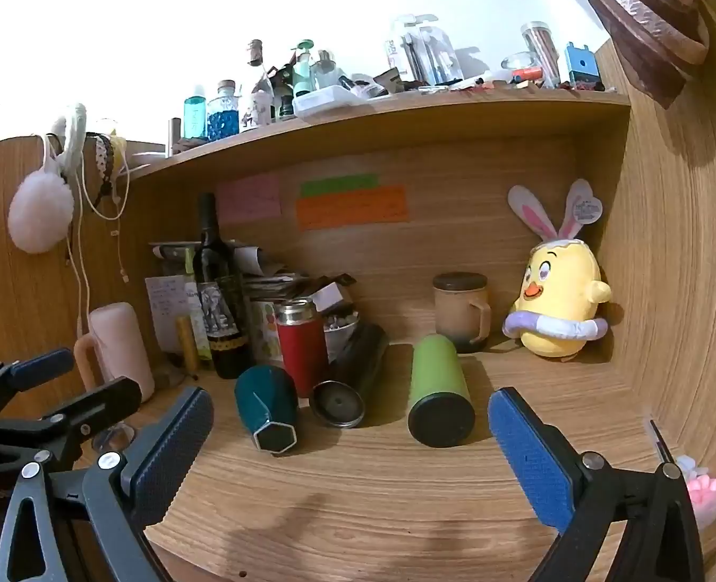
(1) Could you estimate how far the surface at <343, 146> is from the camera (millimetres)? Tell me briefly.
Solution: The scene depth at the surface at <343, 146> is 484 mm.
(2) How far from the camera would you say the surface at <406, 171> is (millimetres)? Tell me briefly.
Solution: The surface at <406, 171> sits 541 mm from the camera.
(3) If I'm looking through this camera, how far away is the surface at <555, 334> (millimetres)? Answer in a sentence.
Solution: In camera coordinates, the surface at <555, 334> has a depth of 368 mm.
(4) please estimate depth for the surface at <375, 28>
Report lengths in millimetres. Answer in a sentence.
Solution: From where the picture was taken, the surface at <375, 28> is about 489 mm away.
